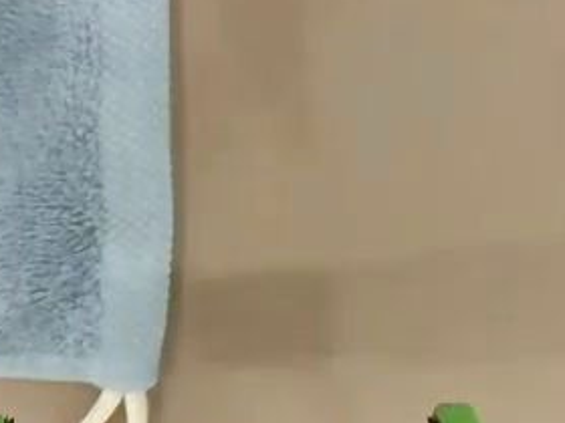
The segment joining the brown table at 390,133 and the spot at pixel 85,184 has a length of 7.9cm.
Relative to the camera, the brown table at 390,133 sits at a depth of 18.6cm.
Along the camera's viewing axis, the spot at pixel 350,5 is 17.6cm out.
